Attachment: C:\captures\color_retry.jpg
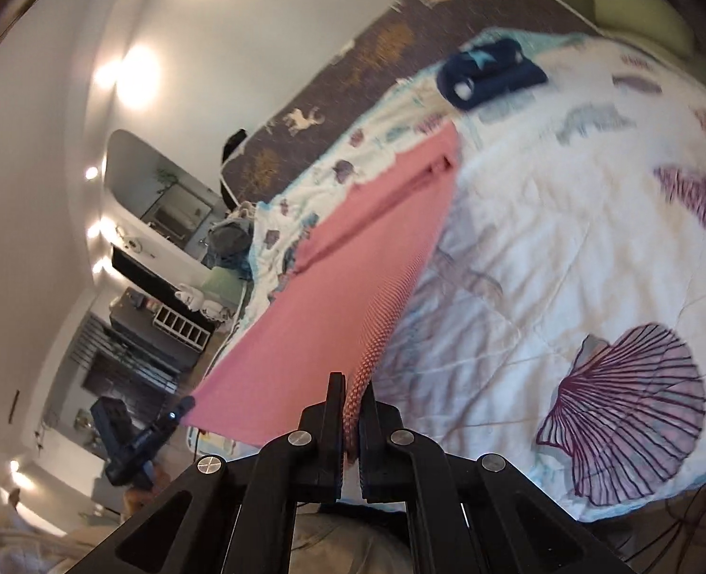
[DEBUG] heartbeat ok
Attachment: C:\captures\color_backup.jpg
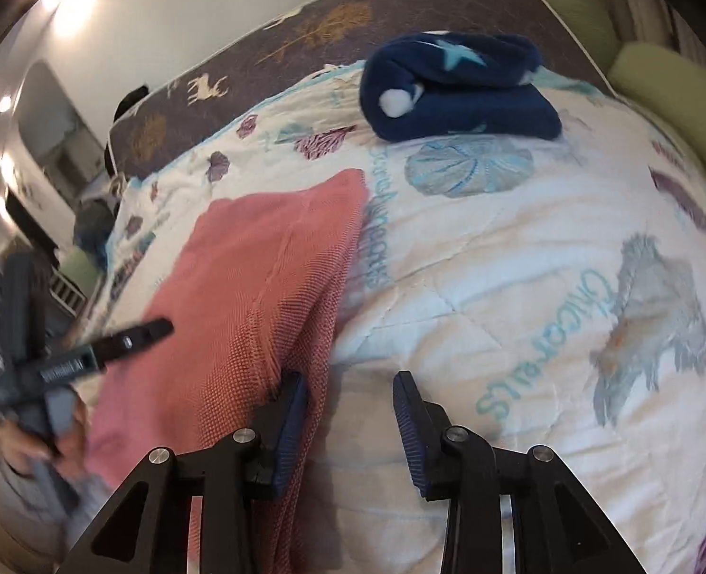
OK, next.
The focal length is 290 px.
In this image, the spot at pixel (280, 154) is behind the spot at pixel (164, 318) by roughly 20.0 centimeters.
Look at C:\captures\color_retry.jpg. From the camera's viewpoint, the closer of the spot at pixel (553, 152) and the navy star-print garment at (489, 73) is the spot at pixel (553, 152).
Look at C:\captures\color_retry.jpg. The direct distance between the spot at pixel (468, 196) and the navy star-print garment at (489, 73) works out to 33.0 centimeters.
